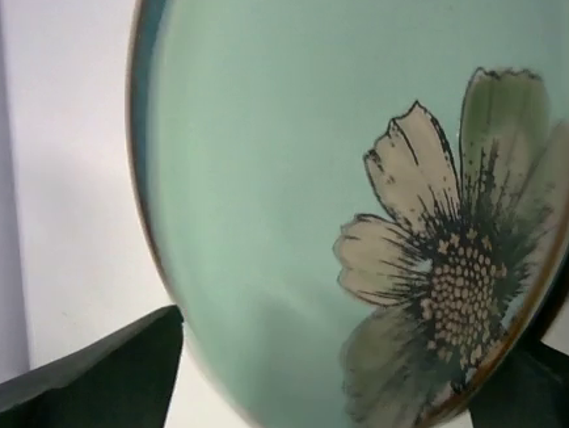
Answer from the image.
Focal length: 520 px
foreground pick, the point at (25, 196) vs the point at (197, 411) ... point at (197, 411)
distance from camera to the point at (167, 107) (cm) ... 25.2
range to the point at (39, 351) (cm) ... 54.2
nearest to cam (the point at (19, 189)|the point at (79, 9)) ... point at (79, 9)
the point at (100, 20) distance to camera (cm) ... 37.0
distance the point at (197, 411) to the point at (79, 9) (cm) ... 29.2
